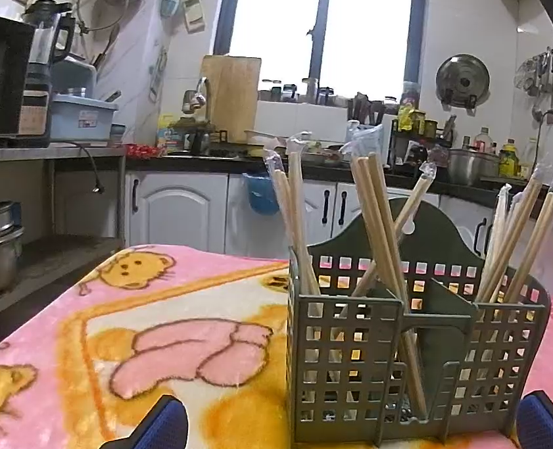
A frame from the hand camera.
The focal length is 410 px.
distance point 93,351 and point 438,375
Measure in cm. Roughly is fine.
31cm

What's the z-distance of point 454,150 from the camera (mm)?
1531mm

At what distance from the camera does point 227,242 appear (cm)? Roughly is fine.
157cm

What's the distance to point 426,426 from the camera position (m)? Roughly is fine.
0.24m

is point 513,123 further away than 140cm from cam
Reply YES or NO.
YES

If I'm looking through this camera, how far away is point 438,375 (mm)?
238mm

